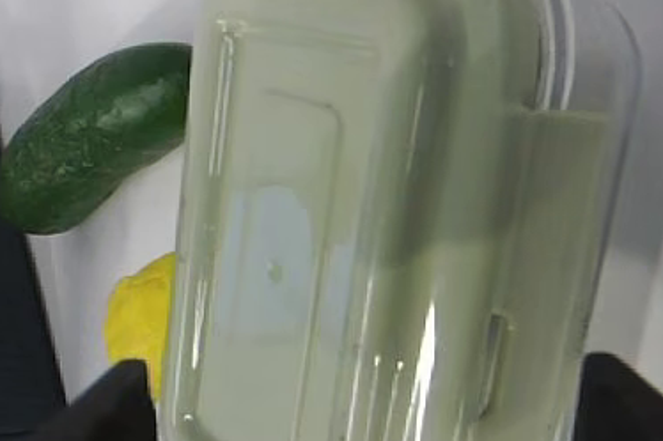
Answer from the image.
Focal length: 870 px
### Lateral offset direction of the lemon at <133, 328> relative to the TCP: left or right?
left

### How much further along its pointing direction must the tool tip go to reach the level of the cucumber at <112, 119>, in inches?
approximately 7.3 in

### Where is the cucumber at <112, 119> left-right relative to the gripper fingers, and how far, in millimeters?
left by 80 mm

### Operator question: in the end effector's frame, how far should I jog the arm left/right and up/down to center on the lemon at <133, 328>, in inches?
left by 2.6 in / down by 2.4 in

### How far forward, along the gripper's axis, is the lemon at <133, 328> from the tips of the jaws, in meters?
approximately 0.128 m

